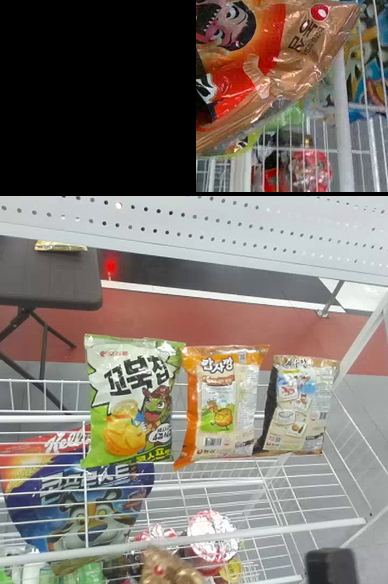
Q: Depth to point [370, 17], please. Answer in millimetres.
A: I'd estimate 450 mm.
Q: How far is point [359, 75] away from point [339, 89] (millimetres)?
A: I get 196 mm.
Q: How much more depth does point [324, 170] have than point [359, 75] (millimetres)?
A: 156 mm behind.
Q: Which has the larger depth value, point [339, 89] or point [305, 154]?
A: Point [305, 154] is the more distant one.
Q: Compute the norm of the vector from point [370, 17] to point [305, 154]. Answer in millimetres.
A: I get 291 mm.
